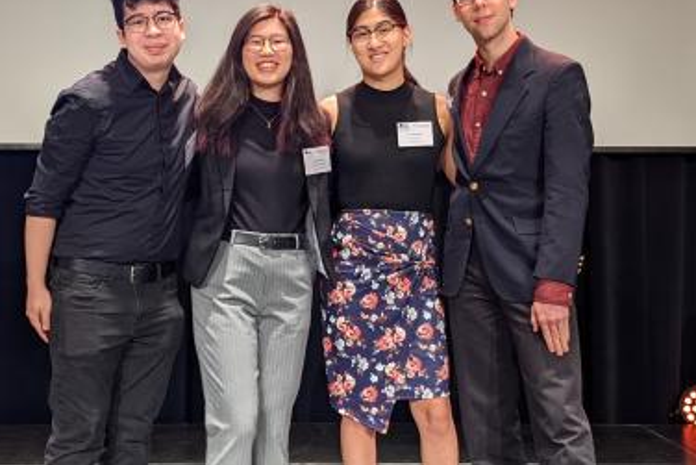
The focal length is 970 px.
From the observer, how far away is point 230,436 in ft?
7.06

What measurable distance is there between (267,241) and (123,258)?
0.33 m

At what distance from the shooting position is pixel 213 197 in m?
2.18

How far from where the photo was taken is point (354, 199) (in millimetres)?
2284

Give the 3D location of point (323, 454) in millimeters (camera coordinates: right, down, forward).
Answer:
(-104, 904, 3979)

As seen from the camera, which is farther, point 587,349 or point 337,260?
point 587,349

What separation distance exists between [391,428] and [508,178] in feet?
8.57

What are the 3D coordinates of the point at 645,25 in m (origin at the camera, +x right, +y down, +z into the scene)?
(1.36, -0.95, 4.47)

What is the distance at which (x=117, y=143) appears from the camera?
2.15 metres

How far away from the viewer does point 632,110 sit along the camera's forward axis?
4483 mm

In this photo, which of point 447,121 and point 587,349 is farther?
point 587,349

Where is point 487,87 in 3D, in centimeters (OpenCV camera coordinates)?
(32, -34, 226)

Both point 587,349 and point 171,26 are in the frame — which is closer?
point 171,26

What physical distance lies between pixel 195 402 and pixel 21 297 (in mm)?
972

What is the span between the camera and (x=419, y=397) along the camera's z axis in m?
2.29

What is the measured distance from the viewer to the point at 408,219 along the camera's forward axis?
89.3 inches

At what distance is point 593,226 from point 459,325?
8.39ft

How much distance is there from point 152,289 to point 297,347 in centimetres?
36

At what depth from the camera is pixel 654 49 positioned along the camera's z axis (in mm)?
4478

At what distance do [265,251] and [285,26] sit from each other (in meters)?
0.51

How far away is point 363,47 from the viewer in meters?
2.26
